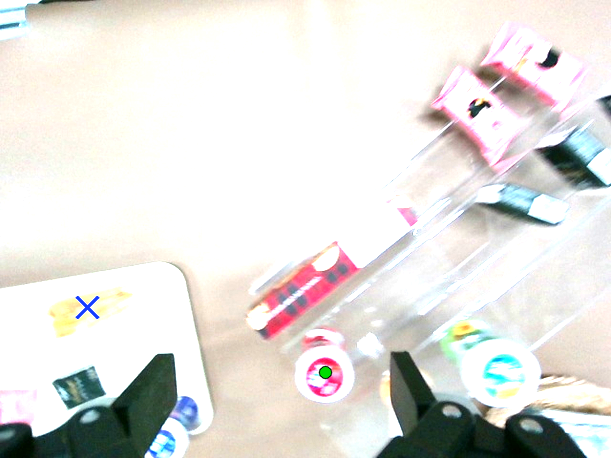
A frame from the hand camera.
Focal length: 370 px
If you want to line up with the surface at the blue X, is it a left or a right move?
left

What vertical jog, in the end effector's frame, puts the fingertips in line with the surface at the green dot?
down 4.9 in

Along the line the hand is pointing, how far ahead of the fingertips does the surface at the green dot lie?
8.4 in

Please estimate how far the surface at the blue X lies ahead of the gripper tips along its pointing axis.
12.9 in

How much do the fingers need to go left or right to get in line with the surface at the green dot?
right 1.0 in

